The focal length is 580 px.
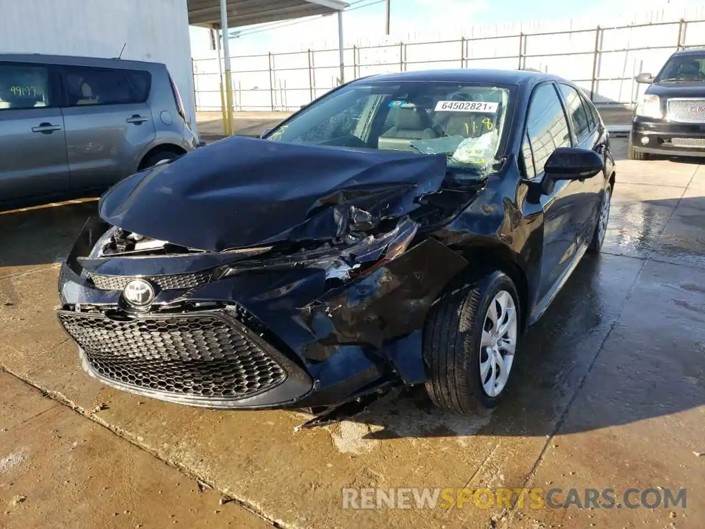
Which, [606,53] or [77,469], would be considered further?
[606,53]

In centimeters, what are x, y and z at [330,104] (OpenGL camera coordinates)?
(-15, 105, -380)

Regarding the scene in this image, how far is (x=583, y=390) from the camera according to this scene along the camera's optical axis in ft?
9.75

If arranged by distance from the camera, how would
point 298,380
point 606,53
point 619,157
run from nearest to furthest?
point 298,380
point 619,157
point 606,53

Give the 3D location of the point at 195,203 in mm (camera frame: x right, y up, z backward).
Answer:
(-655, 254, -2408)

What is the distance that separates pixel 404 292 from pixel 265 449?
97 centimetres

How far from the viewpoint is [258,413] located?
111 inches

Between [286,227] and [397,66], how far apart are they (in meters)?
23.4

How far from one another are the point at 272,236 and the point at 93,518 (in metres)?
1.27

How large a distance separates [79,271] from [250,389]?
3.28ft

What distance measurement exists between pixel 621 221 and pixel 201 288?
18.3 ft

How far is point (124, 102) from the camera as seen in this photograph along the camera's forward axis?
21.4ft

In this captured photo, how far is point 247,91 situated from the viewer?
93.0 ft

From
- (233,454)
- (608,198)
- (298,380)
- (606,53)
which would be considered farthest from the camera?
(606,53)

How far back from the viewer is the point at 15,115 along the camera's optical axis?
5.66 meters

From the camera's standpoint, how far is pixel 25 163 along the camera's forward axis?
5.71m

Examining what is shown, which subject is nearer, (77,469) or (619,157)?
(77,469)

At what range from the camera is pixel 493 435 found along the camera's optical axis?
2.63 metres

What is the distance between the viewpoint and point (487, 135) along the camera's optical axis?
3.08m

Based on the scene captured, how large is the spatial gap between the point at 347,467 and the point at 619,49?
21.9 m

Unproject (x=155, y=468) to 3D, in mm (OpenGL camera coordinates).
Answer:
(-845, -871, -2467)

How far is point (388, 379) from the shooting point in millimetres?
2289

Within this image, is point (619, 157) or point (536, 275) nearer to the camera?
point (536, 275)
